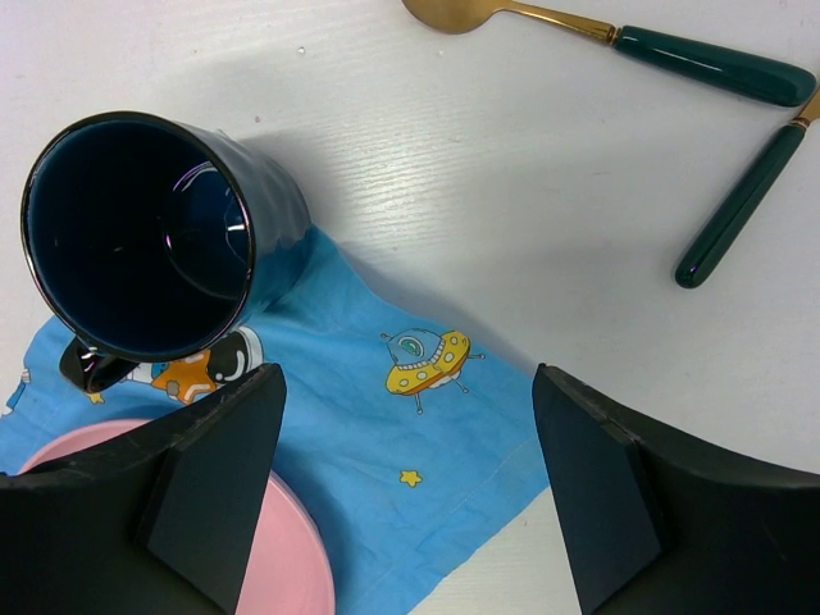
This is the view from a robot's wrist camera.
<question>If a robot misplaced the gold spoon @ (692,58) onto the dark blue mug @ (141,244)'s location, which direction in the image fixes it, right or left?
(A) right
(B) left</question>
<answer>A</answer>
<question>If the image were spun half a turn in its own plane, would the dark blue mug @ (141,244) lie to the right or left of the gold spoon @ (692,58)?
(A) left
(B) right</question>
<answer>B</answer>
